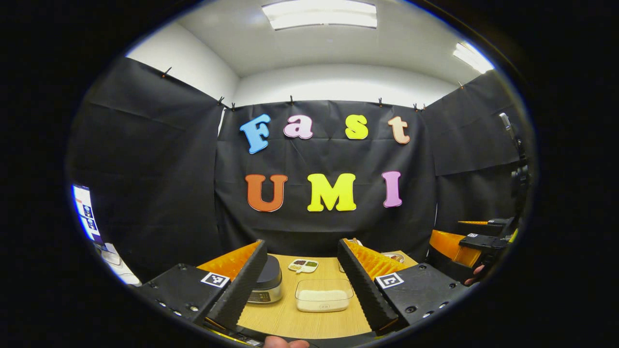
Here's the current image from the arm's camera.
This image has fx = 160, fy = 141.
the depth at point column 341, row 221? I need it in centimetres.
Maybe 96.2 centimetres.
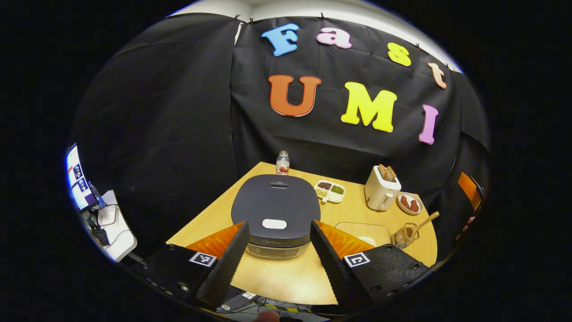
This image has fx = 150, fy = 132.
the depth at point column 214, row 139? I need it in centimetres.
Maybe 81.5 centimetres.
